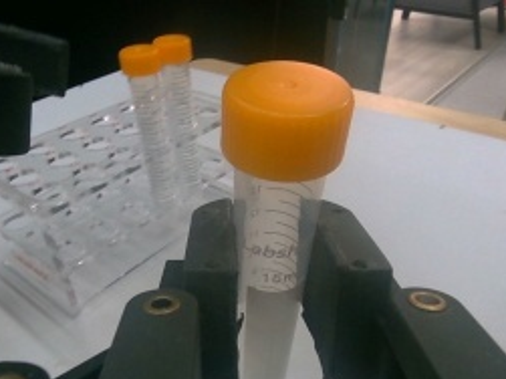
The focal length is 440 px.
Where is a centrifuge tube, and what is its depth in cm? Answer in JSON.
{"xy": [138, 55], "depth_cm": 22.3}
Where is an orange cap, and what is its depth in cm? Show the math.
Location: (287, 97)
Opposite edges: (222, 120), (349, 120)
Size in the image = 349 - 222 = 127 px
True size ~ 1.8 cm
Depth = focal length * true size / size in the image = 440 * 1.8 / 127 = 6.2 cm
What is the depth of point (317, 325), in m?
0.09
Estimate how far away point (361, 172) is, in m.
0.36
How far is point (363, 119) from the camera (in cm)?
44.2
